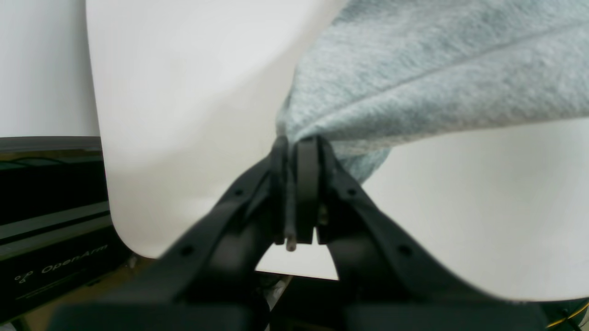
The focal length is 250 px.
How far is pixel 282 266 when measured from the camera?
22.3 cm

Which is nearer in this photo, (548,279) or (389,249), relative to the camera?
(389,249)

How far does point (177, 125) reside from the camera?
0.786 ft

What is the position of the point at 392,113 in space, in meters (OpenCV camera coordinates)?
(0.043, -0.025, 0.116)

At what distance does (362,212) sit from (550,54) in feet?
0.398

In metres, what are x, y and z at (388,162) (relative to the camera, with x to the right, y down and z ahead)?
(0.066, -0.004, 0.185)

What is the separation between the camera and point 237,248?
0.075 meters

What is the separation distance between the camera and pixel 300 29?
0.197 m

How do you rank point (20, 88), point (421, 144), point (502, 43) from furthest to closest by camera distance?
point (20, 88), point (421, 144), point (502, 43)

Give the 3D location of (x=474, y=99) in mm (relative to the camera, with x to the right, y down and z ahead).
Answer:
(84, -33, 119)

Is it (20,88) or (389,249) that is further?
(20,88)

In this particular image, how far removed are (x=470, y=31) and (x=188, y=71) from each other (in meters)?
0.219

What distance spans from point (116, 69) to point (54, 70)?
0.772ft

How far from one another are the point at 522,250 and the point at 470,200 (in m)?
0.044

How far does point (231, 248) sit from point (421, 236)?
0.508 ft

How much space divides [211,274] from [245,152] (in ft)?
0.559

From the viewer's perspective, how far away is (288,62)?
0.203m

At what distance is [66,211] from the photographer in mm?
816

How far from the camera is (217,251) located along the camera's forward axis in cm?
6.3

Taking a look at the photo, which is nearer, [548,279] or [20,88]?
[548,279]

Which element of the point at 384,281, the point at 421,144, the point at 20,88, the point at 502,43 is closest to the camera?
the point at 384,281

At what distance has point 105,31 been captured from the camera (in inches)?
9.71

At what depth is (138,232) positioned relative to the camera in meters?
0.264
